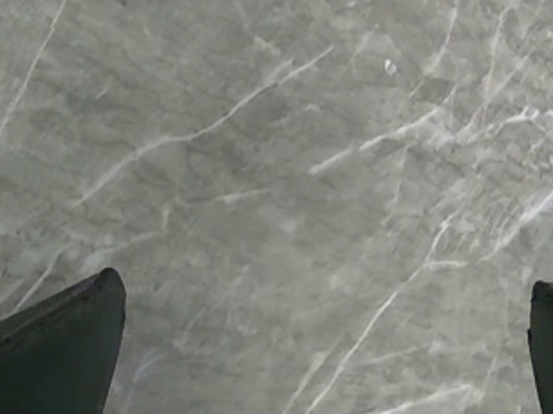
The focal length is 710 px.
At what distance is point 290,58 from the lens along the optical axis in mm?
310

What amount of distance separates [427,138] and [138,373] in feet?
0.579

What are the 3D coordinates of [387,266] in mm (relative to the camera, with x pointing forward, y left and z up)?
(345, -55, -29)

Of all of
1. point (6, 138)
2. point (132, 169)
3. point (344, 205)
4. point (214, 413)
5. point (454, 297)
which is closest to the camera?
point (6, 138)

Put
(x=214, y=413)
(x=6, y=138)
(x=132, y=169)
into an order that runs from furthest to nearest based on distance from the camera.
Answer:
1. (x=214, y=413)
2. (x=132, y=169)
3. (x=6, y=138)

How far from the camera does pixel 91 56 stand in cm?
27.1

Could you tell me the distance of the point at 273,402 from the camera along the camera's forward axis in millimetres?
319

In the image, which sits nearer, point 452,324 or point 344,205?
point 344,205

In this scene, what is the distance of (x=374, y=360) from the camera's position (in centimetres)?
34.5

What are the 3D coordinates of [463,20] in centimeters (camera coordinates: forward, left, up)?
(35.7, -9.6, 9.6)

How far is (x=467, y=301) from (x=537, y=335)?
0.241m

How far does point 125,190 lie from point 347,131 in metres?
0.106

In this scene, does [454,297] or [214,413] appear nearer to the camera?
[214,413]

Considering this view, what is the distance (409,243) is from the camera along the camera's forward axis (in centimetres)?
35.0

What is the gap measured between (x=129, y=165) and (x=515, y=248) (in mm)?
223

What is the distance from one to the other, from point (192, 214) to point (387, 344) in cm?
12.3

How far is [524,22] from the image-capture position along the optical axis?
1.239 feet

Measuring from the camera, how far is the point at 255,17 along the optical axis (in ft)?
0.988

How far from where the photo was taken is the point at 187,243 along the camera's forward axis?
29.4 cm

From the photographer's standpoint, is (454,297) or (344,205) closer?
(344,205)

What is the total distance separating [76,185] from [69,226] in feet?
0.051

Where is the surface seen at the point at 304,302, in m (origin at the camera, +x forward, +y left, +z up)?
(0.323, -0.013, -0.044)

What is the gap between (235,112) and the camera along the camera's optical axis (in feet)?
0.984
